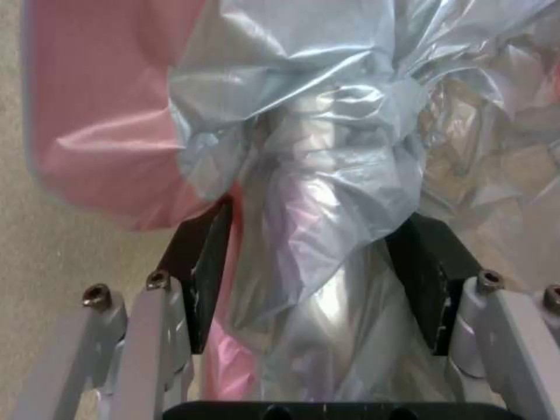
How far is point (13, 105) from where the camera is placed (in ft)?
1.004

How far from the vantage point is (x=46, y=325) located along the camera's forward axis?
289 mm

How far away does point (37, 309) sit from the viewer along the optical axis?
0.289 meters

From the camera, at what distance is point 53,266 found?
29.6 centimetres

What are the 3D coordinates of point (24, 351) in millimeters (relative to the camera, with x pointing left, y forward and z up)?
(253, 283, -106)

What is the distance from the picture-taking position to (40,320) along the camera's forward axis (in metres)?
0.289

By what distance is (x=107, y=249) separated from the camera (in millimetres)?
310

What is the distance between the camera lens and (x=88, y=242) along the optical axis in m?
0.307

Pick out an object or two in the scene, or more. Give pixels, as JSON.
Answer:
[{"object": "garbage bag", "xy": [315, 192]}]

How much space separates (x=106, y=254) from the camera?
0.309 meters

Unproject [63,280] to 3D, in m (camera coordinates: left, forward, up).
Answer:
(0.226, 0.297, -0.056)
